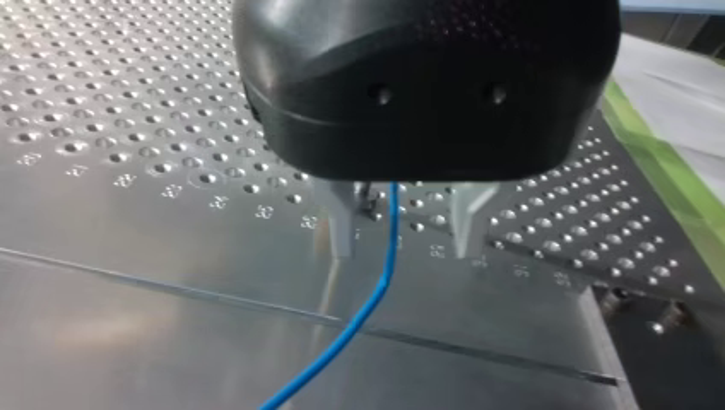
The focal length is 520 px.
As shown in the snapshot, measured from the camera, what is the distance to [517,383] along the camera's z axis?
0.186 m

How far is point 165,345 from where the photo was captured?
0.164m

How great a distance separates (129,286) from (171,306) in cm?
1.7

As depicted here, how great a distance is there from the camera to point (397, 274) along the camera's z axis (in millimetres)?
217

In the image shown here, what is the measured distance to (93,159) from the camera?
229 mm

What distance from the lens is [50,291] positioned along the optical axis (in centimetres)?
16.9

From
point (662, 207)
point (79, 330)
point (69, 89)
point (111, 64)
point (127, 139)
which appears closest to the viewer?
point (79, 330)

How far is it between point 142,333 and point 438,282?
115mm

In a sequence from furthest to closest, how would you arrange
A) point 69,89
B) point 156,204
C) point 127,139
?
point 69,89 > point 127,139 > point 156,204

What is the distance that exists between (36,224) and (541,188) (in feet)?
0.826

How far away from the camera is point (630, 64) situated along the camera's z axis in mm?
629

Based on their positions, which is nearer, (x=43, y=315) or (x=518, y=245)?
(x=43, y=315)

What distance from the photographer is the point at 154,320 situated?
17.0 cm

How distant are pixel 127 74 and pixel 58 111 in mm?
57

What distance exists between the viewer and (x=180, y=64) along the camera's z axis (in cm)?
32.5

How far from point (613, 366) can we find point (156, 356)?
166 millimetres

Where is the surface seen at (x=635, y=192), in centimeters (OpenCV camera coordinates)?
(17.1, -1.9, 33.4)

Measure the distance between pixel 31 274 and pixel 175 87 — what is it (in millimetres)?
158

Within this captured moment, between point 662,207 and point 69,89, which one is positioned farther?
point 662,207

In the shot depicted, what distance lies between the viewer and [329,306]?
193mm

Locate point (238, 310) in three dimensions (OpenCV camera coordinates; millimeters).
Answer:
(-45, 31, 182)

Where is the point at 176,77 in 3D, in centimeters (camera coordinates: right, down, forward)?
(-11.4, -8.5, 31.0)

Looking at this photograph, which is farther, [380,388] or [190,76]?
[190,76]
